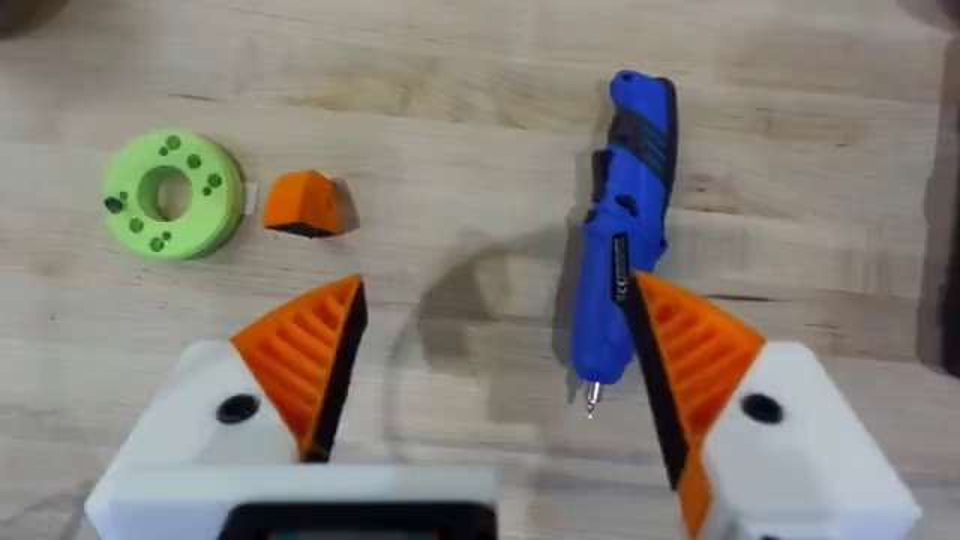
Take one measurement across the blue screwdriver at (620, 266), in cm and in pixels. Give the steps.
True size ≈ 20.2 cm
Opposite edges: (605, 384), (645, 75)
Size in the image = √((645 - 605)² + (384 - 75)²) = 312 px
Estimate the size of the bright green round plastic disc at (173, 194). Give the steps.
True size ≈ 9.1 cm
Opposite edges: (104, 194), (243, 194)
Size in the image = 243 - 104 = 139 px
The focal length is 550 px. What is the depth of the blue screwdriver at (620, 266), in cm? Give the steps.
Distance = focal length × true size / size in the image = 550 × 20.2 / 312 = 35.6 cm
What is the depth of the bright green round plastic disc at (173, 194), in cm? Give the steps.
Distance = focal length × true size / size in the image = 550 × 9.1 / 139 = 36.0 cm
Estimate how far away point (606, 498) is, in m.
0.383
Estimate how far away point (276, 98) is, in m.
0.391
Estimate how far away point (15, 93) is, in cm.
39.1
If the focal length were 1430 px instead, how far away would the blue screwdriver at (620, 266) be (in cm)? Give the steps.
Distance = focal length × true size / size in the image = 1430 × 20.2 / 312 = 92.6 cm
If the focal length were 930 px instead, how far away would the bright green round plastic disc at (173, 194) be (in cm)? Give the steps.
Distance = focal length × true size / size in the image = 930 × 9.1 / 139 = 60.9 cm
